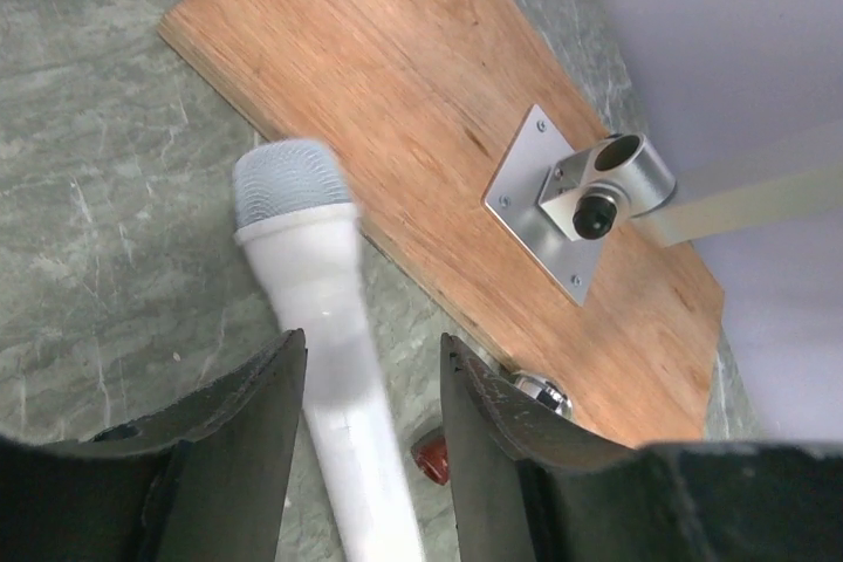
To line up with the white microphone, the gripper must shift left.
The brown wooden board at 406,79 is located 184 millimeters from the end effector's fingertips.
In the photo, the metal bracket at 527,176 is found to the right of the gripper.
